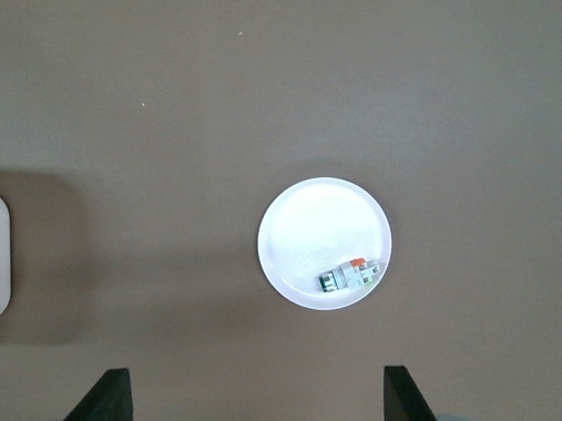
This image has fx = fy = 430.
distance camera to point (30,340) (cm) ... 63
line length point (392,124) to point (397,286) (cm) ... 23
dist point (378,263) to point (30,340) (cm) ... 52
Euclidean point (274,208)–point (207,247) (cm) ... 11
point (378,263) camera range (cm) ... 60
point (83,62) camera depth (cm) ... 60
